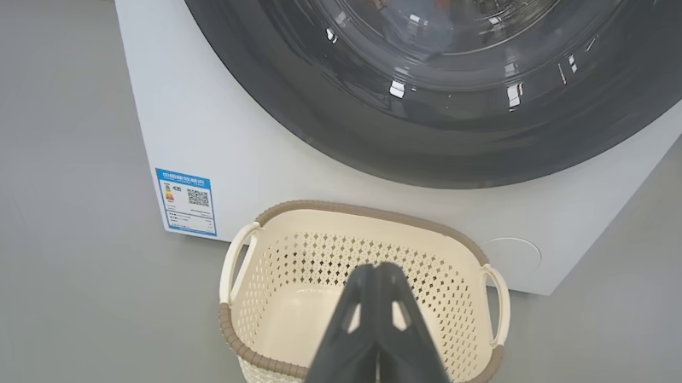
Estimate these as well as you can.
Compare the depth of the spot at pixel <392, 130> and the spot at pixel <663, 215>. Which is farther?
spot at pixel <663, 215>
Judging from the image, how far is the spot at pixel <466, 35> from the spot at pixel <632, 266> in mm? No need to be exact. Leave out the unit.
581
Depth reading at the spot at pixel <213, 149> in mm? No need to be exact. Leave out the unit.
488
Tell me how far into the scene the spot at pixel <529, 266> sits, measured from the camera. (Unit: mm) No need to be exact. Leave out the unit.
552
